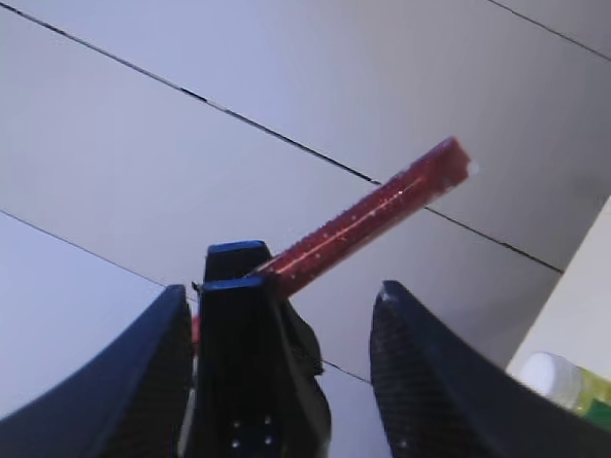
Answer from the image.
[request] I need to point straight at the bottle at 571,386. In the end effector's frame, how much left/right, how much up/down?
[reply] 7.1 inches to the right; 6.5 inches down
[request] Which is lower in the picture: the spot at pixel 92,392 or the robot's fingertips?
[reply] the spot at pixel 92,392
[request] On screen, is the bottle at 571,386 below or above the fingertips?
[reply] below
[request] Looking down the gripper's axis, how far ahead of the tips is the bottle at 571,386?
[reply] about 5.1 inches
